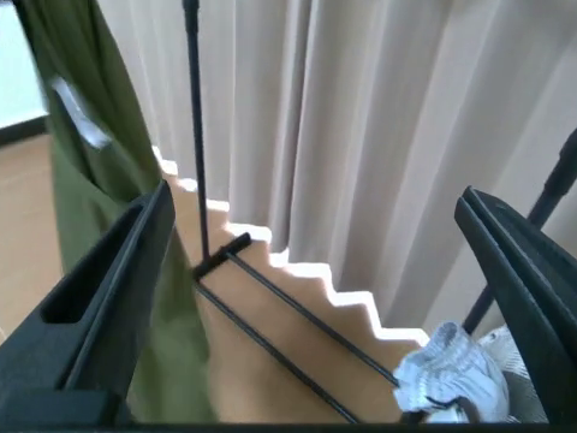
Looking at this photo, would you say point 566,118 is nearer to the camera than point 343,298? -> yep
Along the viewing direction, how far away is point 245,132? [mm] -> approximately 1069mm
Judging by depth only, is point 254,189 nearer to the viewer than point 445,126? -> nope
Is it more than 3000mm from the camera to point 190,229? -> nope
Checking: how far is point 566,118 from point 254,189? [mm] -> approximately 795mm
